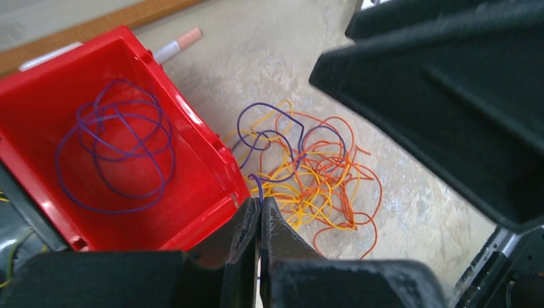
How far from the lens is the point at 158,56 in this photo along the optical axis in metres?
0.291

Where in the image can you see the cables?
(308,173)

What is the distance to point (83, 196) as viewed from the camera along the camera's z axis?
0.760ft

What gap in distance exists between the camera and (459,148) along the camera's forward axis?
0.287 feet

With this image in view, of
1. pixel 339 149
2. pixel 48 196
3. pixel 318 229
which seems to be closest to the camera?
pixel 48 196

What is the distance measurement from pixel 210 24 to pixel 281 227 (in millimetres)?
298

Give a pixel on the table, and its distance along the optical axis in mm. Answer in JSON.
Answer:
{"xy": [256, 58], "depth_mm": 327}

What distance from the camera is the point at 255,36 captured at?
0.332 m

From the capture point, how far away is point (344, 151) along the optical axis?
0.328 metres

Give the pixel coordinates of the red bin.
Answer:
(212, 167)

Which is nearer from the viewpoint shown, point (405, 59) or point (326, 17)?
point (405, 59)

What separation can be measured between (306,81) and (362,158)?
0.115m

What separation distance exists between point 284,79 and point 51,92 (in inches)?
8.79

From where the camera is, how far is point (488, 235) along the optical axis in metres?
0.360

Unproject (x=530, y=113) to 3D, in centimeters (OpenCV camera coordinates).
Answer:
(6.6, -1.1, 7.1)

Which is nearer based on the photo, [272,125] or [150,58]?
[150,58]

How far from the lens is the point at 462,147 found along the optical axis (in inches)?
3.41

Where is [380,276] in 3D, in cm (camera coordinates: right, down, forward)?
(1.2, 1.4, 3.2)

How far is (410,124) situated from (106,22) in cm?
30.0

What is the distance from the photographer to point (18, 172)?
0.585 feet
